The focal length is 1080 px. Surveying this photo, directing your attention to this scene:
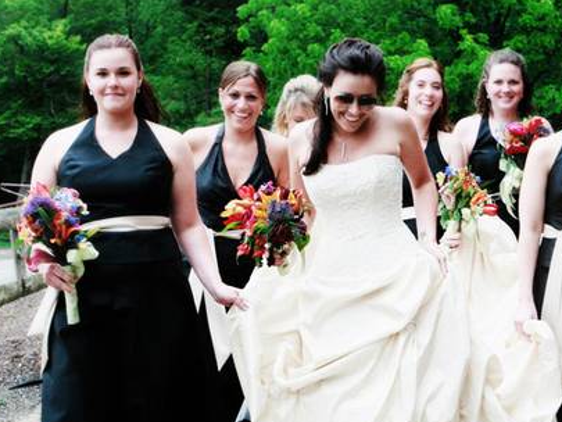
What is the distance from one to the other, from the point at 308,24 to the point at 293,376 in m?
18.0

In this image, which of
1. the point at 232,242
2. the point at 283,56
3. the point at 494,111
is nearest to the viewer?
the point at 232,242

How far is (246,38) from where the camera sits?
2417cm

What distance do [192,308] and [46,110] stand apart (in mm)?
30971

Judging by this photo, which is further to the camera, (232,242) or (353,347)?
(232,242)

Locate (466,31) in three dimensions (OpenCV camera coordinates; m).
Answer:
(3.66, -3.54, 21.05)

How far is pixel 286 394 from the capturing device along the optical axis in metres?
4.79

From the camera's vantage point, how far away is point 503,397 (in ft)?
15.8

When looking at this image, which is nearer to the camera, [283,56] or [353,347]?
[353,347]

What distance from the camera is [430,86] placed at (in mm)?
6861

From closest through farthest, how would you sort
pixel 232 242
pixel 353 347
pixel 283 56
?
pixel 353 347 → pixel 232 242 → pixel 283 56

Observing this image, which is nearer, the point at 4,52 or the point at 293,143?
the point at 293,143

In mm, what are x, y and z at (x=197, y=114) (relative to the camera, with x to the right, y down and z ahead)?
(-2651, -3095, 34947)

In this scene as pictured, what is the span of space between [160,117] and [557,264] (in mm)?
2001

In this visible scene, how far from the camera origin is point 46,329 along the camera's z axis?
4736mm

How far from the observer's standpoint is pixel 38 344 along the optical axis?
36.2 feet

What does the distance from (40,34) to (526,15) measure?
1760 centimetres

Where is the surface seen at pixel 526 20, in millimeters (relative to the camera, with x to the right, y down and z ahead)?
(4606, -3582, 19981)

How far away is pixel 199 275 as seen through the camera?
16.6ft

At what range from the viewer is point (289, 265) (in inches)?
205

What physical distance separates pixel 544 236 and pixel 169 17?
103ft

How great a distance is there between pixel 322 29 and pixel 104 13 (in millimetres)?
14280

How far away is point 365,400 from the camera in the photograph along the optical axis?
4646 mm
